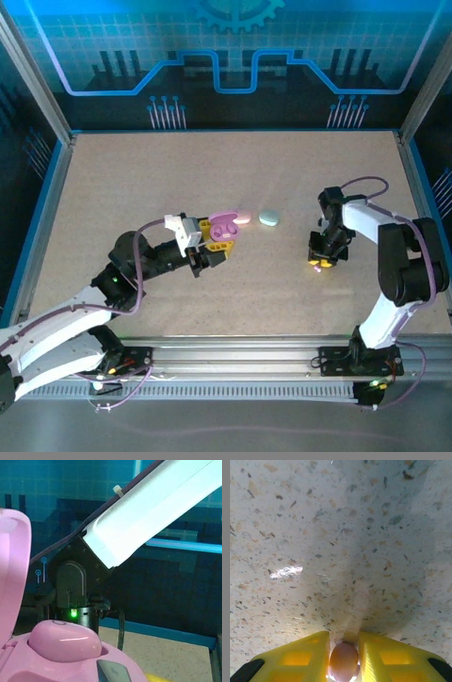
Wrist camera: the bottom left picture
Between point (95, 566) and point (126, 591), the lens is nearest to point (95, 566).
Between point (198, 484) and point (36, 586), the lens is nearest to point (198, 484).
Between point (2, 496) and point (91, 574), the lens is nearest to point (91, 574).
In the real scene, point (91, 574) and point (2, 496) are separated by 545 mm, point to point.
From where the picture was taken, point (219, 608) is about 713 mm away.
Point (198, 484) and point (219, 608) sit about 473 mm from each other.
